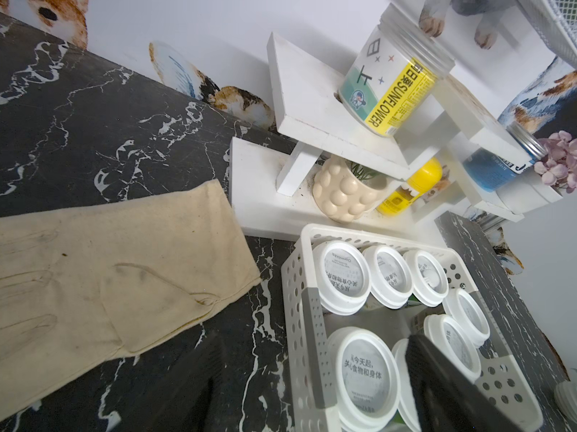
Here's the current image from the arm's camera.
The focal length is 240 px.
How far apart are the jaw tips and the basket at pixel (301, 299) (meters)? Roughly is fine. Estimated at 0.14 meters.
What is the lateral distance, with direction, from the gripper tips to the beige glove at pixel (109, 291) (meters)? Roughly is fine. 0.16 meters left, roughly.
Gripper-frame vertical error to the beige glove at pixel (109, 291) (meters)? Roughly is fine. Move the gripper 0.05 meters down.
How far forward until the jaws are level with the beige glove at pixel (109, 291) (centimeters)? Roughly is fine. About 8 centimeters.
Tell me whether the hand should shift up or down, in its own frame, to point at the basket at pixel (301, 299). You'd move down.
